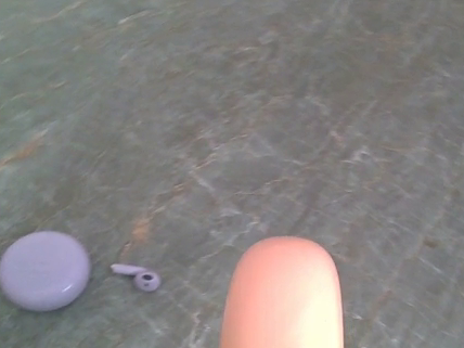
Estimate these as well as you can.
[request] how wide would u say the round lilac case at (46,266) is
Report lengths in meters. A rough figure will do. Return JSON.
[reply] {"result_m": 0.05}
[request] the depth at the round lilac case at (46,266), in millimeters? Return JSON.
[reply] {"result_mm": 250}
